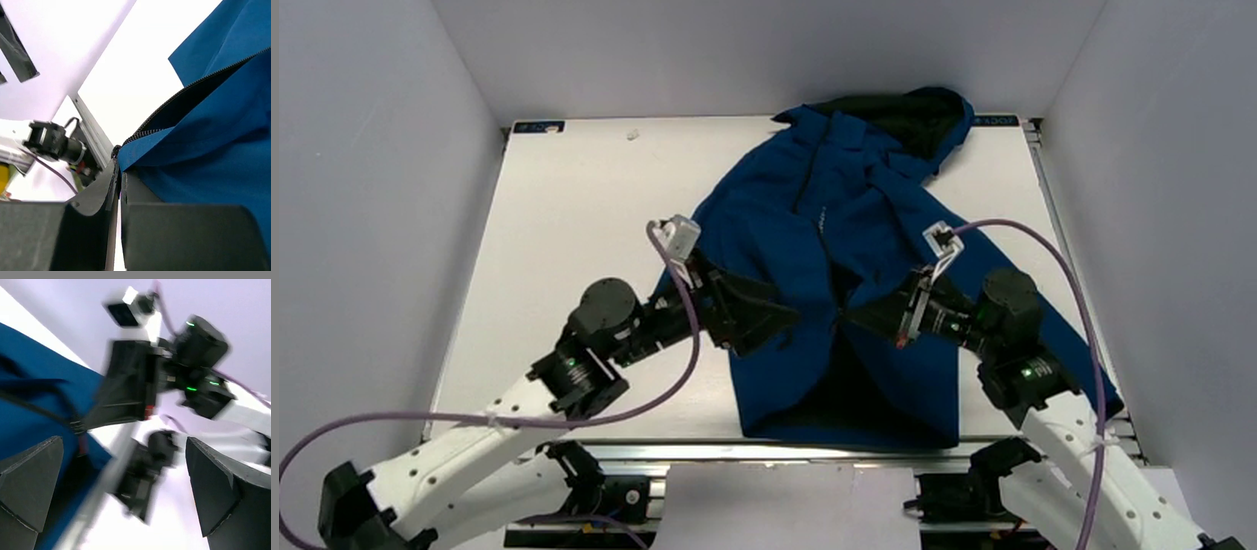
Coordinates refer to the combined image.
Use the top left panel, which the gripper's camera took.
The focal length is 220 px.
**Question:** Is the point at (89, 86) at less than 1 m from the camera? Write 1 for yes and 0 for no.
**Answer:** 1

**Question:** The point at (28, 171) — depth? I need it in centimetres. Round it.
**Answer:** I'd say 86 cm.

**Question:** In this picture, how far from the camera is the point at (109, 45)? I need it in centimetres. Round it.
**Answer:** It's about 75 cm away.

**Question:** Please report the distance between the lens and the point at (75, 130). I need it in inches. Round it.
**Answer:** I'd say 27 in.

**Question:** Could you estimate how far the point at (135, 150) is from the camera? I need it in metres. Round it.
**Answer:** Somewhere near 0.12 m.

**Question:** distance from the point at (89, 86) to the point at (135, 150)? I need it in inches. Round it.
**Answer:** The distance is about 26 in.

